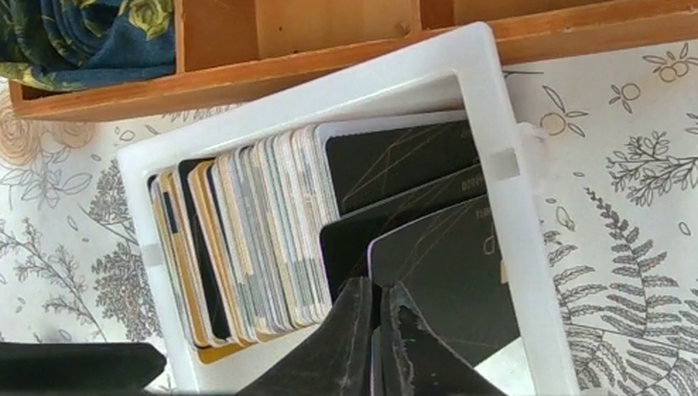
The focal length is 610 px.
Is the distance from the camera to the point at 618,334 smaller than the distance from the camera to the point at 37,234?

Yes

Range to the point at 336,272? Measure in centimeters. Number only.

15.8

For the point at 351,265 and the point at 571,335, whose distance to the camera is larger?

point at 571,335

Where along the depth axis is the point at 106,205, counting from the camera? Measure in centimeters. Number only.

30.1

